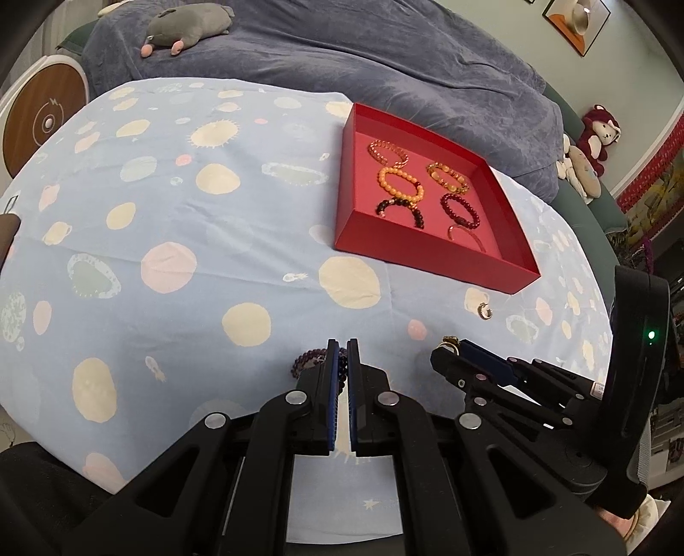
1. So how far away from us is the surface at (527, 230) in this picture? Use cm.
40.9cm
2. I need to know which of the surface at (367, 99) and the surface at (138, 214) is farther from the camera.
The surface at (367, 99)
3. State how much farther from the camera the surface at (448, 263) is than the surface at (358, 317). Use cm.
3.3cm
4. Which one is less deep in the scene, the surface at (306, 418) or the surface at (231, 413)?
The surface at (306, 418)
